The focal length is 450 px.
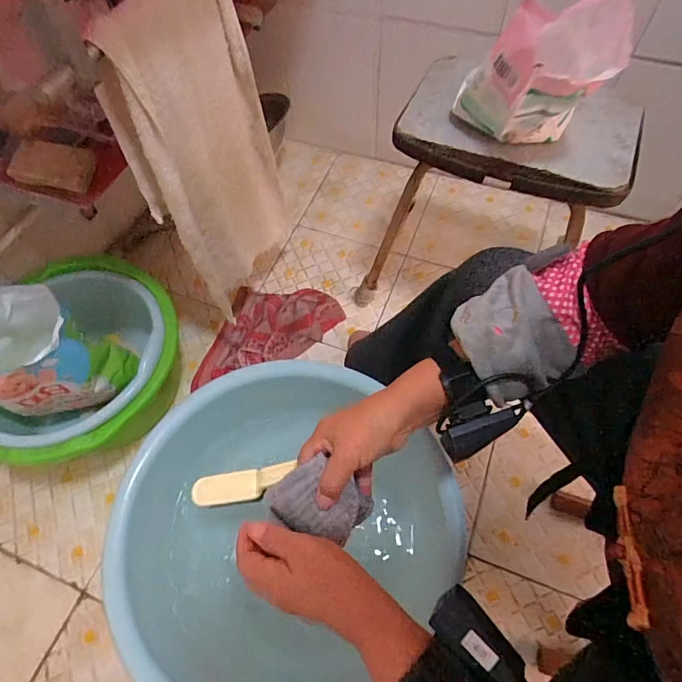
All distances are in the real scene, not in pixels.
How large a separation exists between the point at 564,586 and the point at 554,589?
0.02 m

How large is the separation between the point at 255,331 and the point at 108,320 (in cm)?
29.5

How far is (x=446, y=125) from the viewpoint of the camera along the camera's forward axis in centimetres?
66.1

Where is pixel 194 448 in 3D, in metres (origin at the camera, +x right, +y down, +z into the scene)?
(-0.212, 0.155, 0.643)

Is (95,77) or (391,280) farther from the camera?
(391,280)

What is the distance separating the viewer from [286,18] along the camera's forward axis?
0.95 m

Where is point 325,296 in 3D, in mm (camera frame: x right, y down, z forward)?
(-36, -102, 1036)

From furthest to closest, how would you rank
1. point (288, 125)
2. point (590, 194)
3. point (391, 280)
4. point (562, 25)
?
point (288, 125), point (391, 280), point (590, 194), point (562, 25)

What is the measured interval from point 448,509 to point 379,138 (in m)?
1.06

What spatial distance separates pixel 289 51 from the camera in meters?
1.04

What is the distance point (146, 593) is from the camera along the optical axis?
53.0 cm

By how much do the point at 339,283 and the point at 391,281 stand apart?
0.409 feet

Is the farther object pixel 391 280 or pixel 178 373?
pixel 391 280

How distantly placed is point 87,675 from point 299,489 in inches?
23.68

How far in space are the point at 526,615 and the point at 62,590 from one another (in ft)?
2.54

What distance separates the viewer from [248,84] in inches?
27.93

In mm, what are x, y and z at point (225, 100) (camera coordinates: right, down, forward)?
(-173, -360, 668)

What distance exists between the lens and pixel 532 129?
0.59 meters

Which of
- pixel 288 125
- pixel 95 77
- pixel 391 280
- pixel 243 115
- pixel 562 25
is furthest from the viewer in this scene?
pixel 288 125

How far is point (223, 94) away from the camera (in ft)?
2.16

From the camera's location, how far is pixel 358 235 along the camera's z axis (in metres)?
1.13

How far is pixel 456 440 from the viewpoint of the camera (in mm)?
409

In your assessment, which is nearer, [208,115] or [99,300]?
[208,115]
